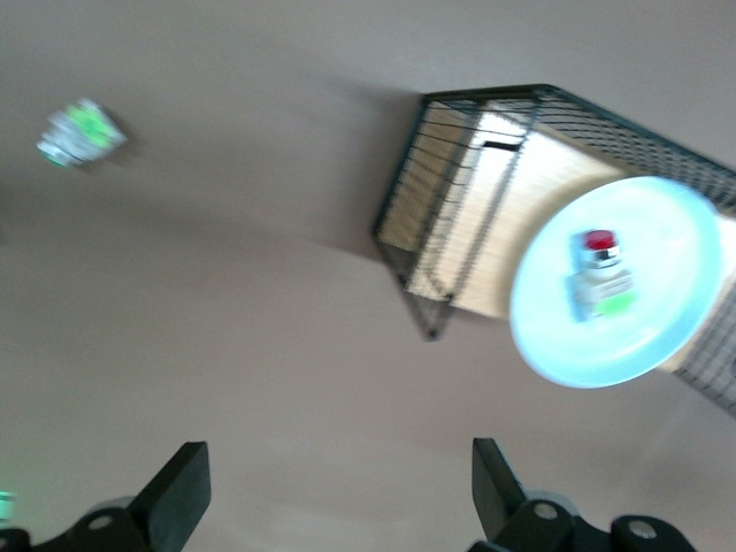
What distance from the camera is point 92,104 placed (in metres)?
0.398

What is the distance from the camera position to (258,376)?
1.798 feet

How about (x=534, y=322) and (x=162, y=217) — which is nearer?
(x=534, y=322)

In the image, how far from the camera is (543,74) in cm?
46.3

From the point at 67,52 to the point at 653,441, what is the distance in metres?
0.898

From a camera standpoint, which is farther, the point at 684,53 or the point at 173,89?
the point at 684,53

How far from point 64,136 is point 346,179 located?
0.262 meters

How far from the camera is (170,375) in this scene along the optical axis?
531 mm

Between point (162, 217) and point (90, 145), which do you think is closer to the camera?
point (90, 145)

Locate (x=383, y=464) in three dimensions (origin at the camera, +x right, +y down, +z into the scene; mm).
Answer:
(17, 260, 630)

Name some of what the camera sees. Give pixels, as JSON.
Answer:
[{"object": "wire rack", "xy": [442, 246]}]

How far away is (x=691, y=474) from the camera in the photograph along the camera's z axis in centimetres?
73.4

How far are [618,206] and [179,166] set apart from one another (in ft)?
1.320

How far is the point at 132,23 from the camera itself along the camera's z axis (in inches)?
15.56

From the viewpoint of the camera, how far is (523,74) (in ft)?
1.507

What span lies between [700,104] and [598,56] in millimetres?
143

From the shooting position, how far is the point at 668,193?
347 millimetres

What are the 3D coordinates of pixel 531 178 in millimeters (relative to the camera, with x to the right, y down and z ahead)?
(121, -77, 336)
